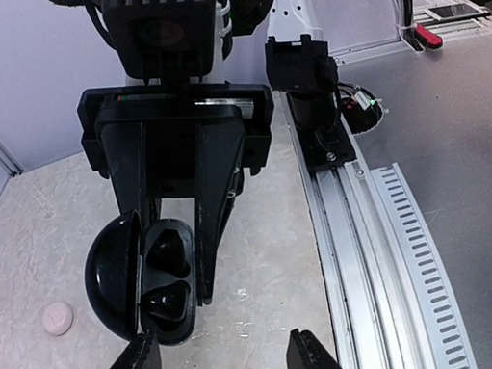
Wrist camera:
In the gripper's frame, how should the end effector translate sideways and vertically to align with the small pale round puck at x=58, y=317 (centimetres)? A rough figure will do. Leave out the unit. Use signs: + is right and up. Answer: [-22, -26]
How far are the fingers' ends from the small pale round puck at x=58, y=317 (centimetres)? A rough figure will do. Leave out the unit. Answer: 40
